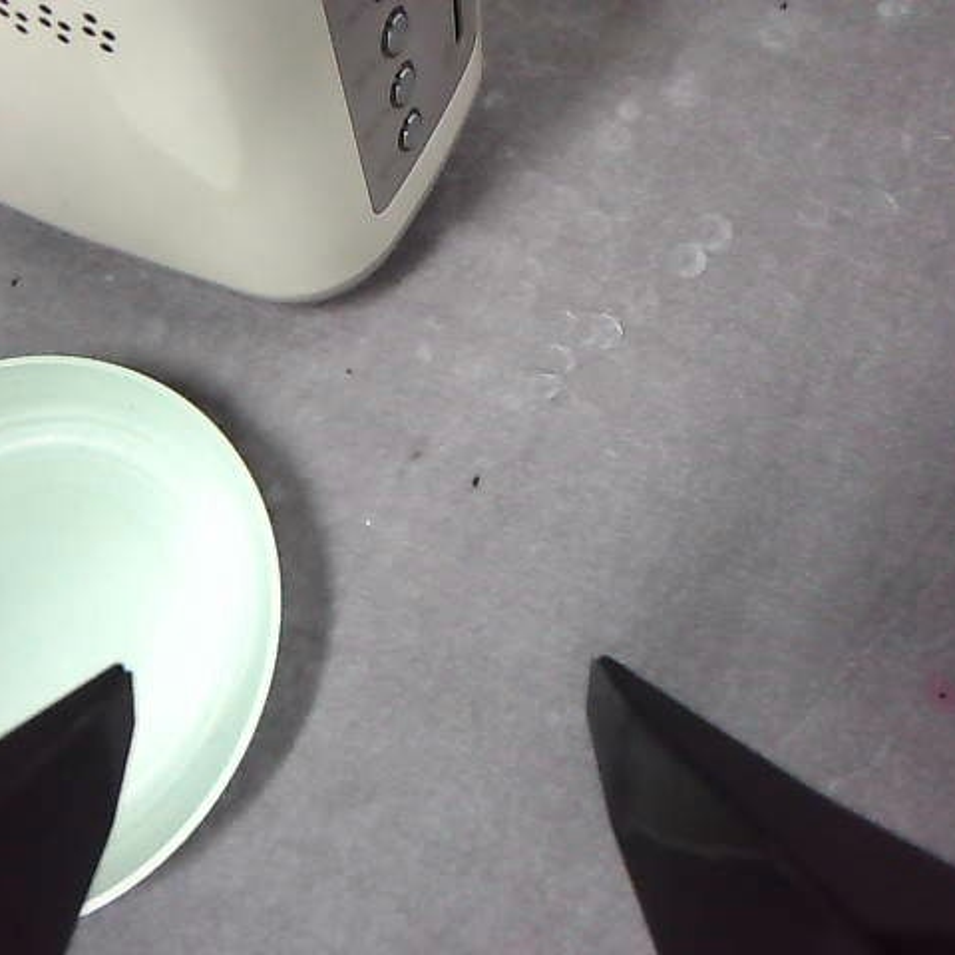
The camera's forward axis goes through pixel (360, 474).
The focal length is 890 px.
In centimeters, what are the coordinates of the toaster in a camera-aligned frame (x forward, y left, z up) whose origin is the gripper's fingertip point?
Answer:
13.3, 3.1, 12.3
